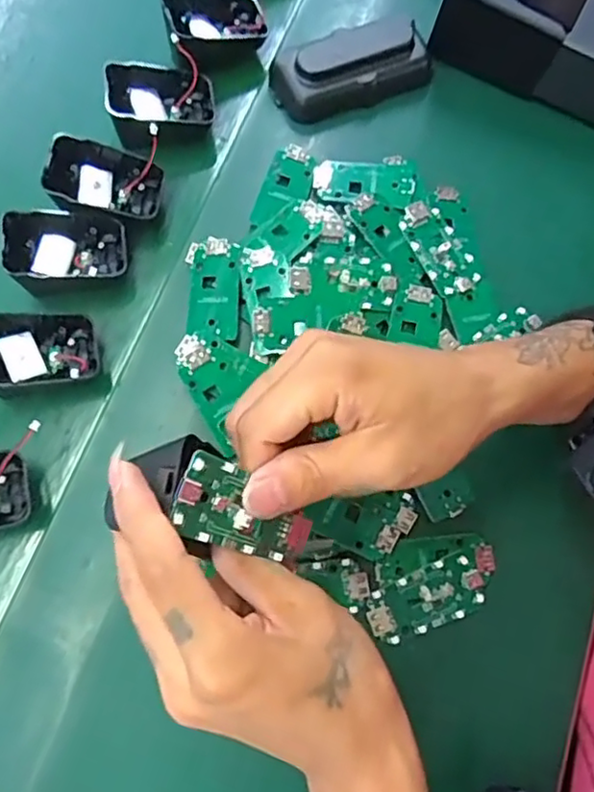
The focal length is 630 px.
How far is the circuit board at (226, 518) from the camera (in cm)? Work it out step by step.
Opposite edges: (176, 490), (306, 544)
Physical size ≈ 5.6 cm
Size in pixels = √((306 - 176)² + (544 - 490)²) = 141 px
Depth = focal length · physical size / size in pixels = 630 · 5.6 / 141 = 25.0 cm
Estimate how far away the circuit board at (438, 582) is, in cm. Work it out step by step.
Opposite edges: (365, 614), (495, 562)
Physical size ≈ 7.6 cm
Size in pixels = √((495 - 365)² + (614 - 562)²) = 140 px
Depth = focal length · physical size / size in pixels = 630 · 7.6 / 140 = 34.2 cm
